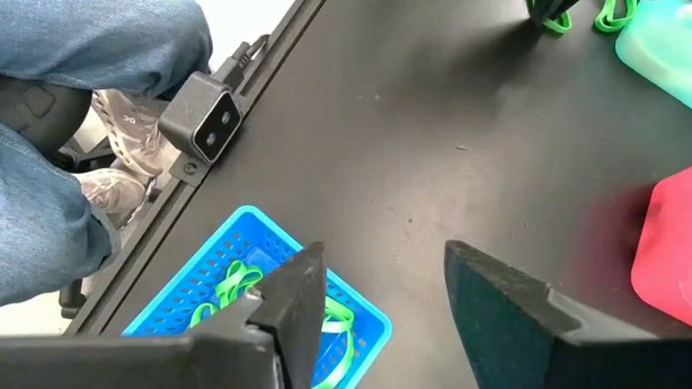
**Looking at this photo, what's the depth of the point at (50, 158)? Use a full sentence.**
The range from the camera to the point at (50, 158) is 52.8 cm.

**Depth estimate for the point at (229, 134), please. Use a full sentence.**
The estimated depth of the point at (229, 134) from the camera is 26.5 cm.

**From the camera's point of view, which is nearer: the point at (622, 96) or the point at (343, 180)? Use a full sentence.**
Between the point at (622, 96) and the point at (343, 180), the lens is nearest to the point at (343, 180).

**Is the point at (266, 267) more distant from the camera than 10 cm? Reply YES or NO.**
YES

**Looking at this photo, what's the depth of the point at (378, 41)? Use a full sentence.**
The distance between the lens and the point at (378, 41) is 31.8 cm.

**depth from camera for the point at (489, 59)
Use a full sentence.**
The range from the camera to the point at (489, 59) is 32.7 cm.

